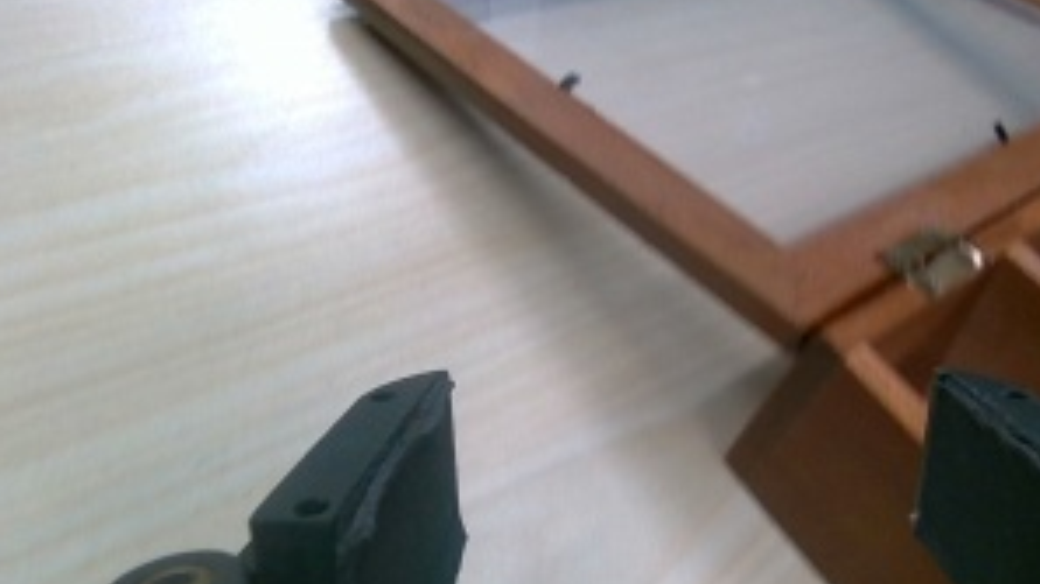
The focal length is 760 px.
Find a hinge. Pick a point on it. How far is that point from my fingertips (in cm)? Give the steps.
Where the fingertips would meet: pixel (681, 425), depth: about 11.4 cm
Hinge: pixel (940, 260), depth: about 16.9 cm
Forward = object depth - fingertip depth = 16.9 - 11.4 = 5.5 cm
Right of the fingertips: about 6.2 cm
Down from the fingertips: about -3.3 cm
Distance = sqrt(forward^2 + right^2 + down^2) = sqrt(5.5^2 + 6.2^2 + (-3.3)^2) = 8.9 cm
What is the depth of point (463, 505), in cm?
16.0
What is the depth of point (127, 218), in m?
0.179
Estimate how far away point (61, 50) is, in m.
0.204
